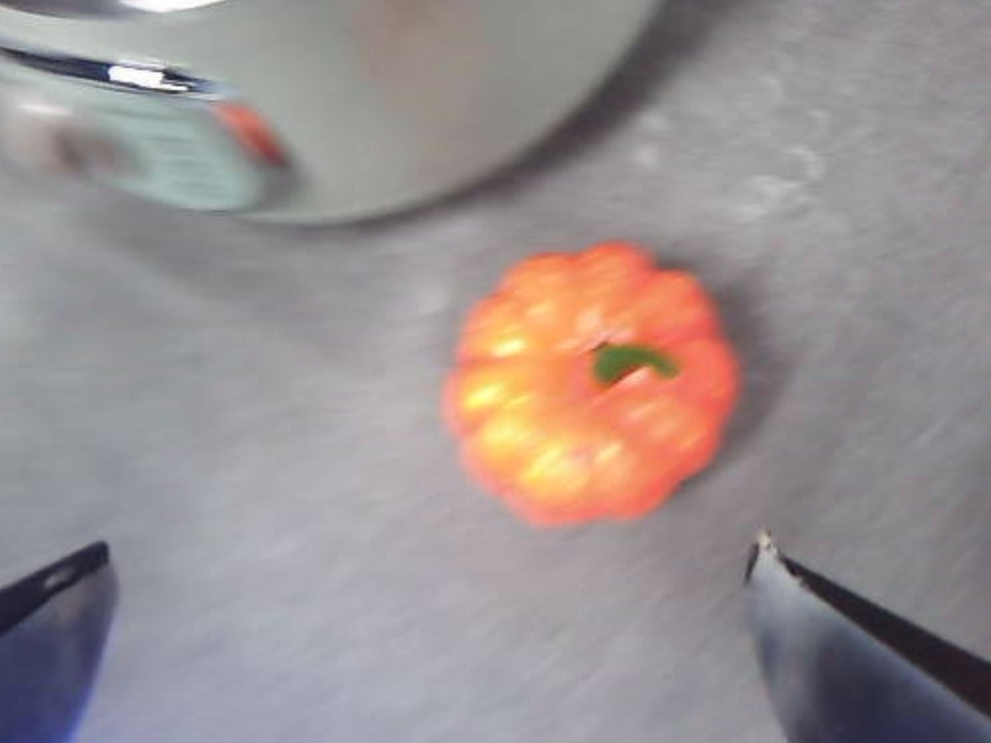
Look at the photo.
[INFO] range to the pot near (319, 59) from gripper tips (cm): 14
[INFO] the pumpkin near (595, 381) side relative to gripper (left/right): right
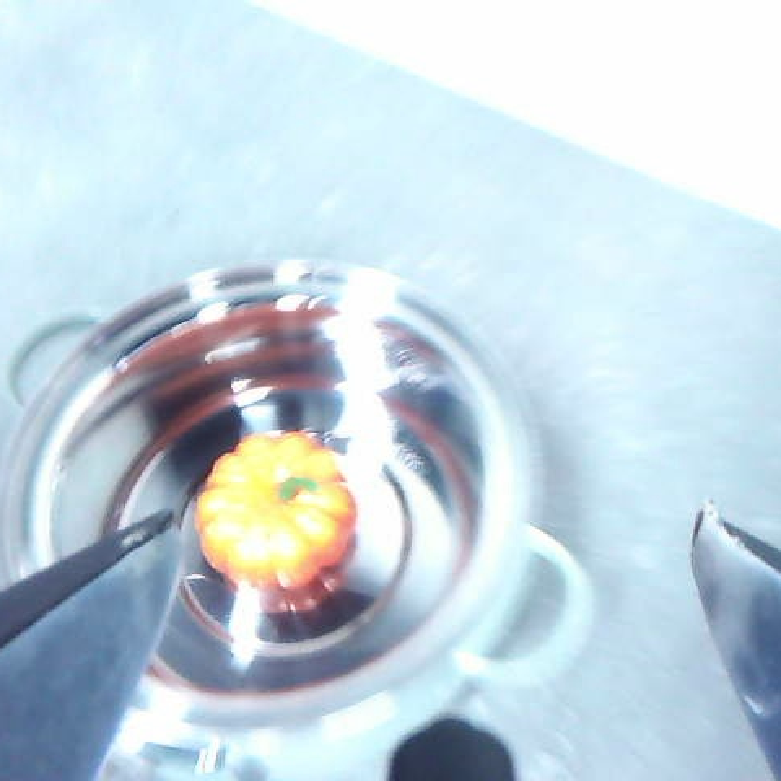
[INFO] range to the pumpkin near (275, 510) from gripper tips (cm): 24
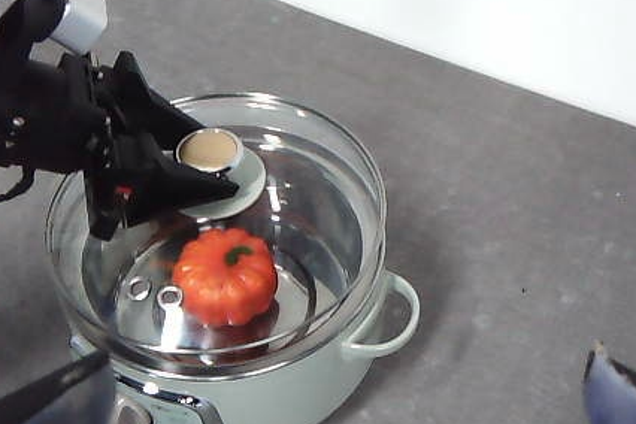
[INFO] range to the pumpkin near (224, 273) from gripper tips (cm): 38
